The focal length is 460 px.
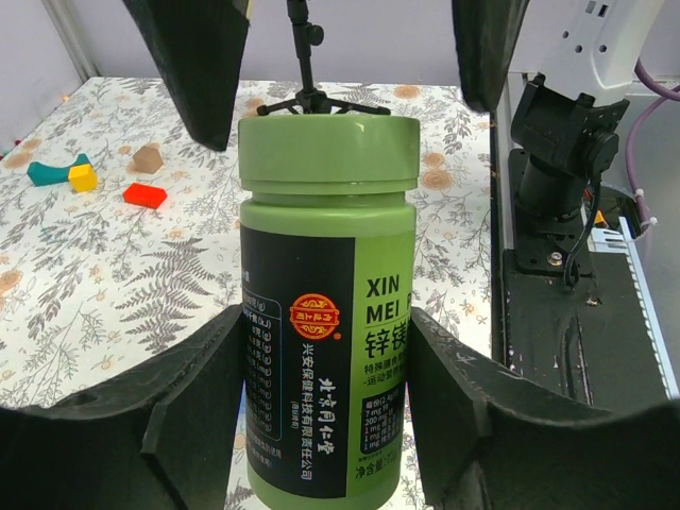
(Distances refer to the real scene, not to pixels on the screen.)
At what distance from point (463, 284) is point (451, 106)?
334 millimetres

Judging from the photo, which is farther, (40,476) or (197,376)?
(197,376)

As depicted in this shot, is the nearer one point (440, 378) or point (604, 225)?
point (440, 378)

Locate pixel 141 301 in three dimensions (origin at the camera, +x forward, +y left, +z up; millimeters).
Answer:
(472, 207, -48)

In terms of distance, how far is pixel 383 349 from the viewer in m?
0.12

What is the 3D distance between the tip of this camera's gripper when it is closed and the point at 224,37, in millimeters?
100

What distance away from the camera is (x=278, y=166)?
10.7cm

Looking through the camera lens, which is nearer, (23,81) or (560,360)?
(560,360)

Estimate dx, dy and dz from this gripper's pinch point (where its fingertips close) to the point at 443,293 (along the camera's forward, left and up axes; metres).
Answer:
(0.304, -0.107, -0.018)

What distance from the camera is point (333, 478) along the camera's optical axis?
0.398ft

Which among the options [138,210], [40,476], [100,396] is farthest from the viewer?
[138,210]

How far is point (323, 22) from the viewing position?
0.72 m

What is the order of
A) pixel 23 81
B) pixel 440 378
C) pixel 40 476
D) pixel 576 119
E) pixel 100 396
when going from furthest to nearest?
1. pixel 23 81
2. pixel 576 119
3. pixel 440 378
4. pixel 100 396
5. pixel 40 476

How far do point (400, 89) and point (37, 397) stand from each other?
623 mm

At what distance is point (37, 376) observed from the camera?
1.376ft

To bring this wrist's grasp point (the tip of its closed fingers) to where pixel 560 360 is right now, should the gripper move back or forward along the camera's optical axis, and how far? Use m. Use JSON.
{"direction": "forward", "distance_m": 0.246}

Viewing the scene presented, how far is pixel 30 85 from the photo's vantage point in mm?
746

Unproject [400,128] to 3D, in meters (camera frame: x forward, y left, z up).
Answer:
(0.109, -0.014, 0.030)

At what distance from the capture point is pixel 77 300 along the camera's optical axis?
1.573ft

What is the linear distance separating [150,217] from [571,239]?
18.99 inches

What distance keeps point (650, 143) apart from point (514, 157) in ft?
0.59

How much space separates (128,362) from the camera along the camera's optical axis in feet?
1.39

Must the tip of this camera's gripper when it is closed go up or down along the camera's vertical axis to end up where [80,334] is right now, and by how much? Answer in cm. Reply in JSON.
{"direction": "down", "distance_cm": 5.9}

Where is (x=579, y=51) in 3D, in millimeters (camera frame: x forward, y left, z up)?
(378, -197, 167)

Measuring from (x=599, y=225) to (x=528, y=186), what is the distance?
9.5 centimetres

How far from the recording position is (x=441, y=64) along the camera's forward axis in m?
0.73

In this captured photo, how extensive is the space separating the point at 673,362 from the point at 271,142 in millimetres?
424
